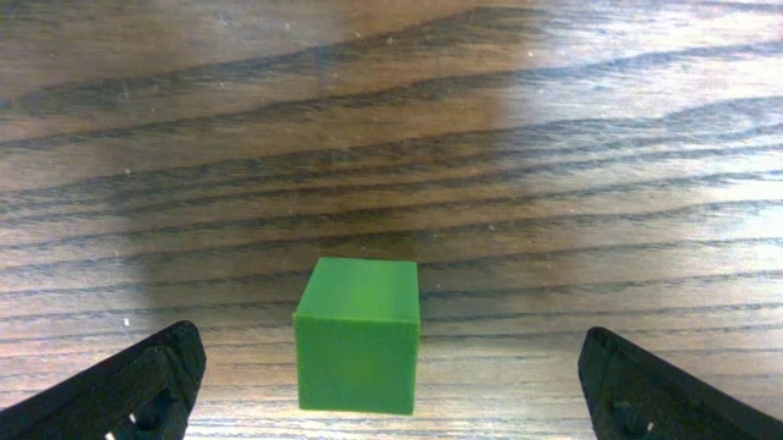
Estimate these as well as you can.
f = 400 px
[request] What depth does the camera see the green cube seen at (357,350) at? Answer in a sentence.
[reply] The distance from the camera to the green cube seen at (357,350) comes out to 8.1 cm.
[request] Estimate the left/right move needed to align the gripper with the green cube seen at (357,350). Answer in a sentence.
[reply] The left/right gap between the gripper fingers and the green cube seen at (357,350) measures 0.7 cm left.
